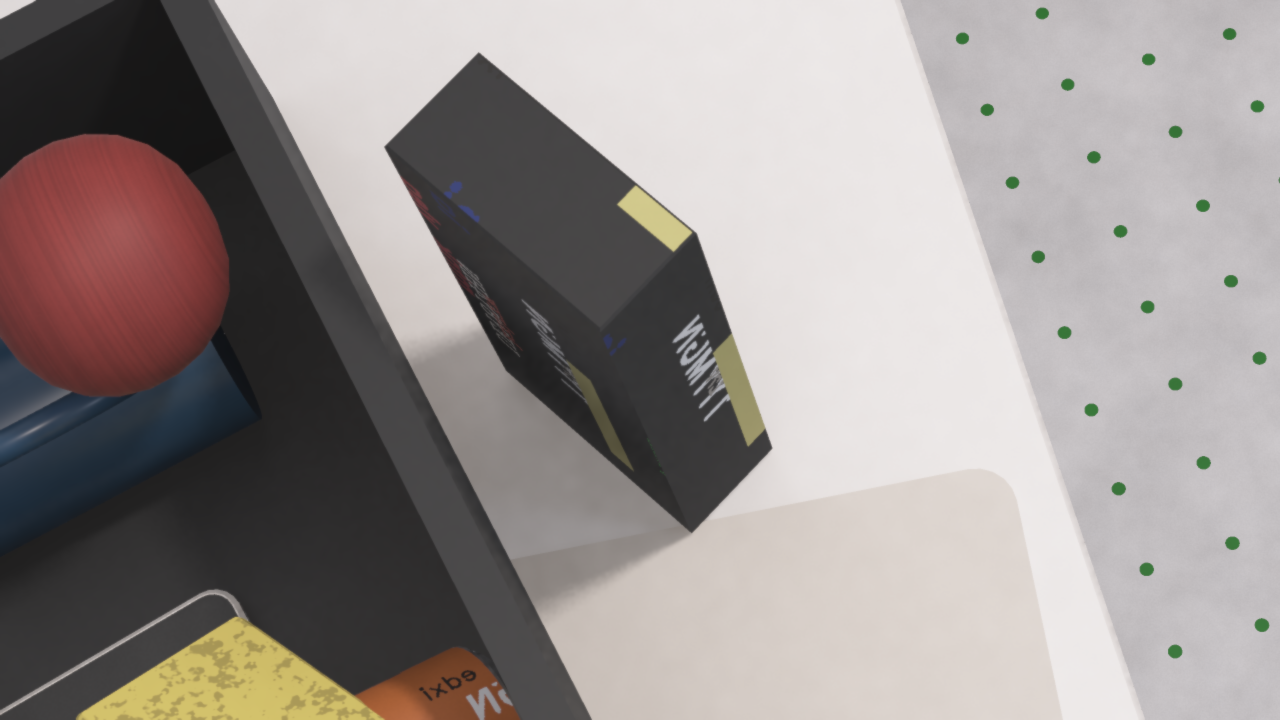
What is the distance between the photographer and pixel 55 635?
105.0 cm

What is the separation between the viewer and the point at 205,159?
1098mm

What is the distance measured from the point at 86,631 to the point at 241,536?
0.058 meters

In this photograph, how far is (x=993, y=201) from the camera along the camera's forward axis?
1.812m

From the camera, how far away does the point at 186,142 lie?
3.554ft

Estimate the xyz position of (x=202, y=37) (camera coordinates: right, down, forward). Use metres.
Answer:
(-0.131, -0.097, 0.984)

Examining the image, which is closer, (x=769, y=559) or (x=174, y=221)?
(x=174, y=221)

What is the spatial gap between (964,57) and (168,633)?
35.91 inches

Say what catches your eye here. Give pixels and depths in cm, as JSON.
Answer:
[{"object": "box", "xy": [585, 289], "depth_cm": 87.4}]

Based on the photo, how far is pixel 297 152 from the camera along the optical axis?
3.496 ft

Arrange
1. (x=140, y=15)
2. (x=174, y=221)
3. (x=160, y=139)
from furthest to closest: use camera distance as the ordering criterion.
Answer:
(x=160, y=139), (x=140, y=15), (x=174, y=221)

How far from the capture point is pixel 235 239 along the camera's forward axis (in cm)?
109.0

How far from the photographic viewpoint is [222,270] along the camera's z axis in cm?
95.7

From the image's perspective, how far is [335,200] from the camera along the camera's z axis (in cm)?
109.4

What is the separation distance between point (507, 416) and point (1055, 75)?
0.842m

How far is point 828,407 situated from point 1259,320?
2.538 feet

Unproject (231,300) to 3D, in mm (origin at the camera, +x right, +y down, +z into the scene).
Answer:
(-135, -20, 1082)

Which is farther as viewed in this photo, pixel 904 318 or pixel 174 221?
pixel 904 318
